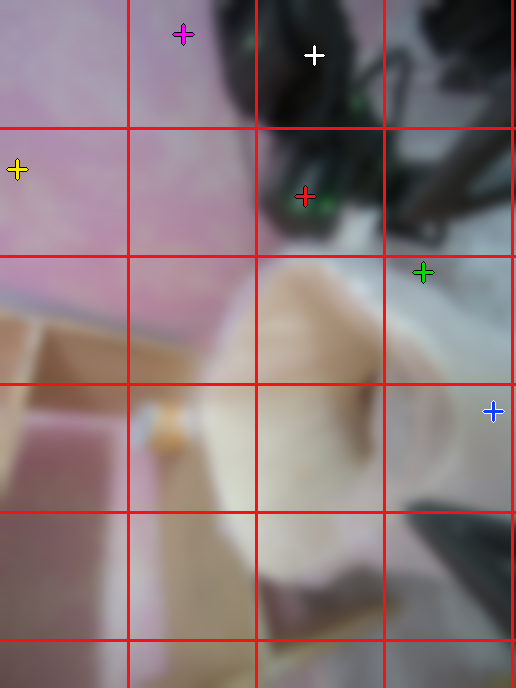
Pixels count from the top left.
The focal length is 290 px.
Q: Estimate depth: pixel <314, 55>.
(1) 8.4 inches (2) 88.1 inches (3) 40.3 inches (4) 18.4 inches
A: (1) 8.4 inches
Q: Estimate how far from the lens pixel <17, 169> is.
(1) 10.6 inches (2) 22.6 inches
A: (2) 22.6 inches
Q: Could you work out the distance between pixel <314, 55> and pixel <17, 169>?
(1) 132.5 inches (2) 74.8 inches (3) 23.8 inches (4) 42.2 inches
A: (3) 23.8 inches
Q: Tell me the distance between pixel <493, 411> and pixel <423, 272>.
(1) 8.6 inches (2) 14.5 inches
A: (2) 14.5 inches
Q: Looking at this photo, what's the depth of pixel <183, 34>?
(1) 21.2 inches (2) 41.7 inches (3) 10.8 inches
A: (1) 21.2 inches
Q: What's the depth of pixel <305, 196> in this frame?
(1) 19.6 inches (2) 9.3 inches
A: (2) 9.3 inches
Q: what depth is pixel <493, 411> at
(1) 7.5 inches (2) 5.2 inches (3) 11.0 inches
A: (2) 5.2 inches
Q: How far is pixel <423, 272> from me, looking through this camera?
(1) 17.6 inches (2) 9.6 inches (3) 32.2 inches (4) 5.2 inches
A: (1) 17.6 inches
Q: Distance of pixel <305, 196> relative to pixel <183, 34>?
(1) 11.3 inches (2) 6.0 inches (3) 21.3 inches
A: (3) 21.3 inches
